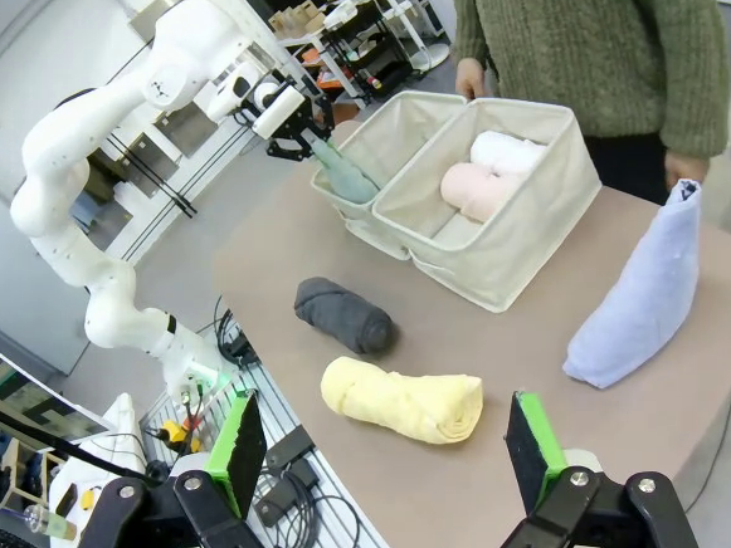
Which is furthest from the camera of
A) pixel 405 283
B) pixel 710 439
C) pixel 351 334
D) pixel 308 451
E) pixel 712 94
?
pixel 710 439

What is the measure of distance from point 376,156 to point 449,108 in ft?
0.618

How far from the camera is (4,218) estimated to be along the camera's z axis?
3.237m

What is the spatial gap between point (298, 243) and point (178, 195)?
3.657m

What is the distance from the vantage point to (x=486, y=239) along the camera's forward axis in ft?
1.775

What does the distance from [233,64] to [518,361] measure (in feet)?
1.819

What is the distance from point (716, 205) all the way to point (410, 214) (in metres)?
1.424

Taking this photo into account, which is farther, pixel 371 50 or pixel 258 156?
pixel 258 156

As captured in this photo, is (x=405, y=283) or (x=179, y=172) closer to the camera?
(x=405, y=283)

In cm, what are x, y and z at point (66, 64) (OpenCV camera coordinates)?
(-279.1, -195.4, 327.2)

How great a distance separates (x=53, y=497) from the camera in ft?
3.918

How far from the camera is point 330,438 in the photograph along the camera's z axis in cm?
65.7

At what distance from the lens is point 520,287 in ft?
2.012

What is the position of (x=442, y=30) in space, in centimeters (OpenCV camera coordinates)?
(64.6, -208.8, 349.0)

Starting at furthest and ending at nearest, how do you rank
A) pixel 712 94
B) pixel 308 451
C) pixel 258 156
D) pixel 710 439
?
pixel 258 156
pixel 710 439
pixel 308 451
pixel 712 94

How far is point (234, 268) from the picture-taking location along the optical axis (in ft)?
3.727

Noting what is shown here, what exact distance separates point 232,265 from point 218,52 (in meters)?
0.671

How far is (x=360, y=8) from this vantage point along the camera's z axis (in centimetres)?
297.6

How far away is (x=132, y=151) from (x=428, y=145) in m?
4.011

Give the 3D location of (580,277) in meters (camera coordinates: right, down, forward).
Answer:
(0.295, 0.004, 0.578)

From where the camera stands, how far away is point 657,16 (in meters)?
0.444

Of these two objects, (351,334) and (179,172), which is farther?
(179,172)

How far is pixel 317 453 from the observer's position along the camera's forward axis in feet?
2.715
